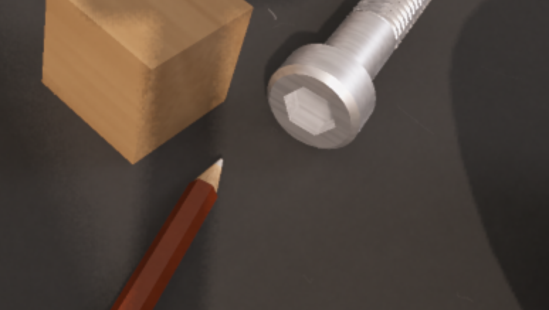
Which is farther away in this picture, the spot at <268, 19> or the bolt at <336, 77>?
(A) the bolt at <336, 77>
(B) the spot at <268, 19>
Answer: B
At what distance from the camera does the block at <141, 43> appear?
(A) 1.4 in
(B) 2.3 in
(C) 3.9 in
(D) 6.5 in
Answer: D
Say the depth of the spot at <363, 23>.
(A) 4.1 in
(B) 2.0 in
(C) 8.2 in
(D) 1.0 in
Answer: C
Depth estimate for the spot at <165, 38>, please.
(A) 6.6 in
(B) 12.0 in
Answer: A
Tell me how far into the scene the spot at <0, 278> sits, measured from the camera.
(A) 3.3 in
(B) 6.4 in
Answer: B
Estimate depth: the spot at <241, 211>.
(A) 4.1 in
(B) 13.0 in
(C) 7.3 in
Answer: C
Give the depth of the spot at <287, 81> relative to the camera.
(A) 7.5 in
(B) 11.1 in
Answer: A
